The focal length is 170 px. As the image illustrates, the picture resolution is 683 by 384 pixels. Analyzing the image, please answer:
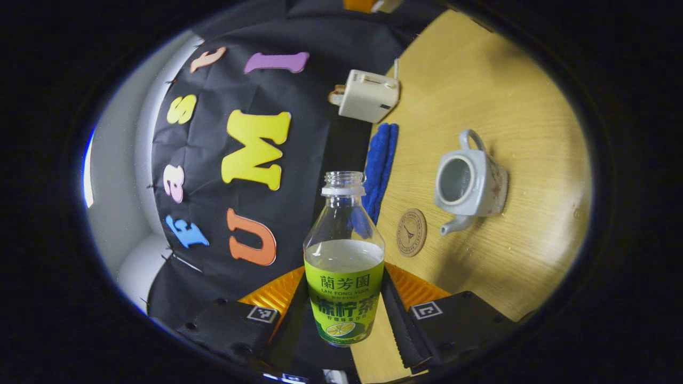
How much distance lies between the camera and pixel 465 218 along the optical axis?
0.111m

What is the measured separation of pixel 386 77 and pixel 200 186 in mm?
903

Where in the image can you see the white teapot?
(469,183)

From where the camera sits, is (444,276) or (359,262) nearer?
(359,262)

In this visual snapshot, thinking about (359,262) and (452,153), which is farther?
(452,153)

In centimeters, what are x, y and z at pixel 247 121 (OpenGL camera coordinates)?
(-37.2, 33.2, -55.2)

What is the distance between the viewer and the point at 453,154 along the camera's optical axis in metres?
0.113

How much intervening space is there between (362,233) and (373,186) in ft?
1.095

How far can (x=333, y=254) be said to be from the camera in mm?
93

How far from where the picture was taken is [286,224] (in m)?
0.656

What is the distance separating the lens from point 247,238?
680 millimetres

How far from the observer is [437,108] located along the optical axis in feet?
0.712

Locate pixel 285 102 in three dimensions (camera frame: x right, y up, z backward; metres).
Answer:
(-0.211, 0.403, -0.540)

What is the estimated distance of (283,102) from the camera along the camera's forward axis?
0.540m

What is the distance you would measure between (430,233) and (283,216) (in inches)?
22.19

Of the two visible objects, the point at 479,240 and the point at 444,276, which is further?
the point at 444,276

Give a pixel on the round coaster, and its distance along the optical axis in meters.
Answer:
(412, 232), 0.247 meters

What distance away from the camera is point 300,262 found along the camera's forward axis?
2.295ft

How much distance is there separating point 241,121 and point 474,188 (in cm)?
75.1
